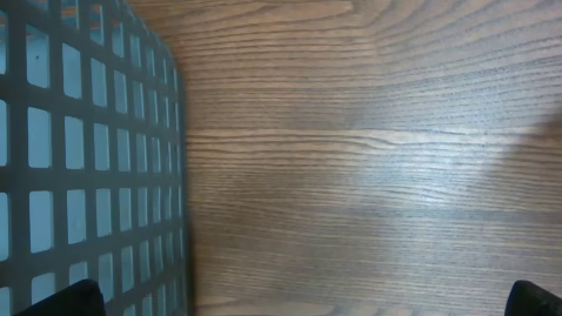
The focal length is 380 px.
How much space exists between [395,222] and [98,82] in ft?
0.854

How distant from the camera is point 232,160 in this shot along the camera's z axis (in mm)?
375

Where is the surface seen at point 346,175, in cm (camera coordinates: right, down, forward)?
(6.1, 1.6, 35.2)

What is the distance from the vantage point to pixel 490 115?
1.082ft

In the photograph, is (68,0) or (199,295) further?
(199,295)

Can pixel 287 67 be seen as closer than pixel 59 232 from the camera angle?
No

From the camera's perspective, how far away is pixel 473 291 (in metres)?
0.325

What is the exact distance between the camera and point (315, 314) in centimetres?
35.1

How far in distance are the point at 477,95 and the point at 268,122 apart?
7.55 inches

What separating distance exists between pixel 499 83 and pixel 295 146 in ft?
0.624

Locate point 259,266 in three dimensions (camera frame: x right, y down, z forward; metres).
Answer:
(-0.020, 0.103, 0.364)

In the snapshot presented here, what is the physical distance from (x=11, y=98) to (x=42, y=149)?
0.086 feet

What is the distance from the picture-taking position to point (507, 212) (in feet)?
1.060

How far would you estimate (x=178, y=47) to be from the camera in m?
0.392

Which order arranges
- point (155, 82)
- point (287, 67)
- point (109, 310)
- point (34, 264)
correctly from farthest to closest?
point (287, 67), point (155, 82), point (34, 264), point (109, 310)

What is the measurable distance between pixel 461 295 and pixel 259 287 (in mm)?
184

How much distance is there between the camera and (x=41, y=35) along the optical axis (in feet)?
0.586

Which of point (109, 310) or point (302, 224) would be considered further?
point (302, 224)

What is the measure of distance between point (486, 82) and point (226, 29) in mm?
249

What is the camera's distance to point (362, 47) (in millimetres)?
355

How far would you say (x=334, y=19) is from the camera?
1.188 feet

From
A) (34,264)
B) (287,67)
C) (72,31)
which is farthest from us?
(287,67)

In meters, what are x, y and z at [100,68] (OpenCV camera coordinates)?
(-0.105, -0.052, 0.227)
